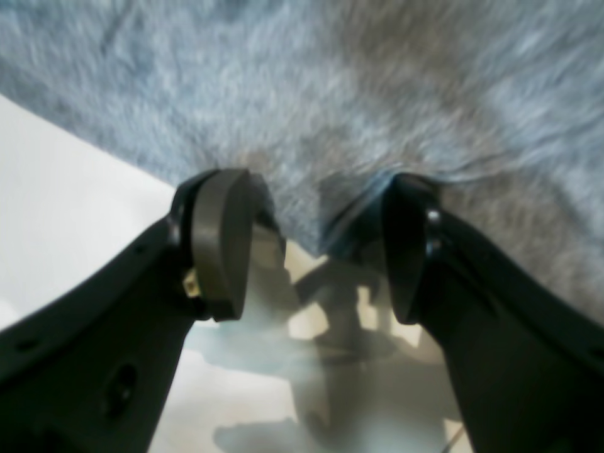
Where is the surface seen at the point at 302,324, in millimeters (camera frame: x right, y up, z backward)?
(0, -40, -140)

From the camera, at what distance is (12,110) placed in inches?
6.47

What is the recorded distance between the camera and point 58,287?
0.612ft

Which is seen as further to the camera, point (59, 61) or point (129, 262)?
point (59, 61)

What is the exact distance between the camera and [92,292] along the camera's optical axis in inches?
2.62

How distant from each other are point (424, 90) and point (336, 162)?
3.1 centimetres

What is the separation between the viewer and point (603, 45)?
79 millimetres

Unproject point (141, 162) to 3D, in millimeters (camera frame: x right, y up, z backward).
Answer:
(-61, 24, -134)

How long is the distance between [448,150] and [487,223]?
0.023 metres

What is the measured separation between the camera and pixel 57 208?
17.1 centimetres

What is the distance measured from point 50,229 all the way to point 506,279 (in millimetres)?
201

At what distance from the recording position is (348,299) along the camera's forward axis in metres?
0.130

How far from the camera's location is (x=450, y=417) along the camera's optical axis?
12.8 cm

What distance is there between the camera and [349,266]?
0.403ft

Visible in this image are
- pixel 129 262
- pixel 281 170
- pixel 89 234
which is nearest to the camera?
pixel 129 262

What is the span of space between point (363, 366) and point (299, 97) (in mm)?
102

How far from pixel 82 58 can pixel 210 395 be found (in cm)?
15.3

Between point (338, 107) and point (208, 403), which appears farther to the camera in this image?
point (208, 403)

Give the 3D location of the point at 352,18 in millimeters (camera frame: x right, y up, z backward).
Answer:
(14, 57, -94)

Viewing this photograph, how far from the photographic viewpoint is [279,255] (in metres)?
0.135

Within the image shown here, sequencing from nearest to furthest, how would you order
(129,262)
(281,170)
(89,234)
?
1. (129,262)
2. (281,170)
3. (89,234)

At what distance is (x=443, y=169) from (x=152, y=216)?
0.390 feet

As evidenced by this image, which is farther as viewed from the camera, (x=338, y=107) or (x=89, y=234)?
(x=89, y=234)
